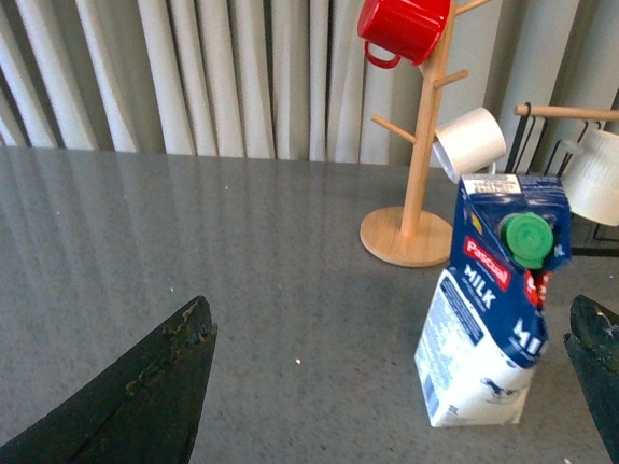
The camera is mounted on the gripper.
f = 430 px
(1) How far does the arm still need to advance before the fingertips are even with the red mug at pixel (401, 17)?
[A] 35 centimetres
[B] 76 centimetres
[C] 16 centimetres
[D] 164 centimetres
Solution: [A]
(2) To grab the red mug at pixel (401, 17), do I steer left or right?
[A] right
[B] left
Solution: [A]
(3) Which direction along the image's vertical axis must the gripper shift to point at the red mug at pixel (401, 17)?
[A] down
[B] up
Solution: [B]
